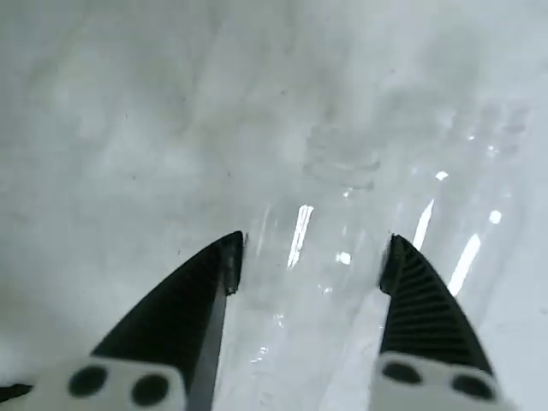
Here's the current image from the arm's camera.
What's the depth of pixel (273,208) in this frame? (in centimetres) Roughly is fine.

That's 15 cm.

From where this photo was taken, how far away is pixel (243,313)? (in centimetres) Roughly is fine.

Roughly 17 cm.

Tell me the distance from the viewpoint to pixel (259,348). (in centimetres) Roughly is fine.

I'd say 18 cm.

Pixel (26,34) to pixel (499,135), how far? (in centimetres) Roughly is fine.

I get 16 cm.

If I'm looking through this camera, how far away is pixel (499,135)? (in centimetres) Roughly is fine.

13 cm from the camera.

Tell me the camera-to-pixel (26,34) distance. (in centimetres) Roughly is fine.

Close to 13 cm.

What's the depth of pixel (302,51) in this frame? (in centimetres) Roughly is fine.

About 13 cm.

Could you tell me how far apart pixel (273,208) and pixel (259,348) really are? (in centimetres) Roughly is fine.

I'd say 7 cm.

